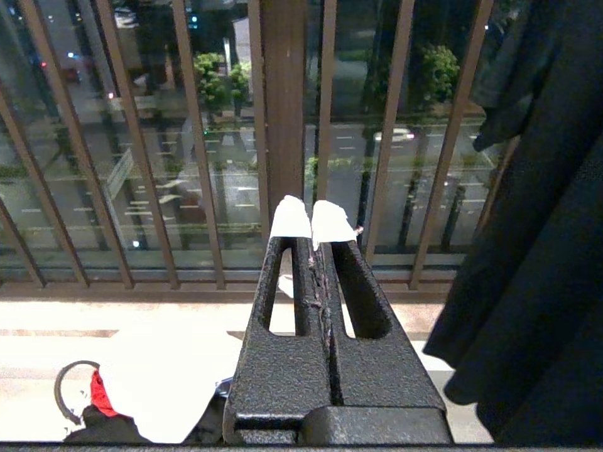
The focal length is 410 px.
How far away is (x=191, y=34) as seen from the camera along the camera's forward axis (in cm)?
69.6

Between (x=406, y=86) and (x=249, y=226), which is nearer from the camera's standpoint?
(x=406, y=86)

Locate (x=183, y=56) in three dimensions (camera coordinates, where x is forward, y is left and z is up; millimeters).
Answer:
(716, 211, 302)

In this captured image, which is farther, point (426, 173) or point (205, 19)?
point (426, 173)

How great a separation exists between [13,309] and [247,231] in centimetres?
71.3

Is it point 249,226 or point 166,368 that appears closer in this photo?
point 166,368

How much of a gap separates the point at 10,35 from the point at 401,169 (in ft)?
2.549

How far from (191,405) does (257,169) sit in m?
0.491

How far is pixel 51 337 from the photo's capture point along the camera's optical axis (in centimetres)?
115.3

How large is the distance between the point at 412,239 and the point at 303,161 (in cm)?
35.4

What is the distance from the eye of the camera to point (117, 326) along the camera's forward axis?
1069 millimetres

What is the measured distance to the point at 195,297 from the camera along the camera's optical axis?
1107 millimetres

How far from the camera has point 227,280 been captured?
1.101 metres

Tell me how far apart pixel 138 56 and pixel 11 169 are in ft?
1.377

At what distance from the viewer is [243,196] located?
0.937 m

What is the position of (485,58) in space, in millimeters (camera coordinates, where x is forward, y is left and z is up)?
(736, -319, 293)

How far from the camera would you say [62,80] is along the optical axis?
732 mm

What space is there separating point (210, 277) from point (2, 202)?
52.9cm

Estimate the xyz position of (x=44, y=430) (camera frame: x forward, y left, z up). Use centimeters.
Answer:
(110.9, 73.0, -58.2)

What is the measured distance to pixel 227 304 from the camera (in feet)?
3.657

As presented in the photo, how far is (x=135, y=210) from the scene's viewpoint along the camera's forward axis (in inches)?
37.58
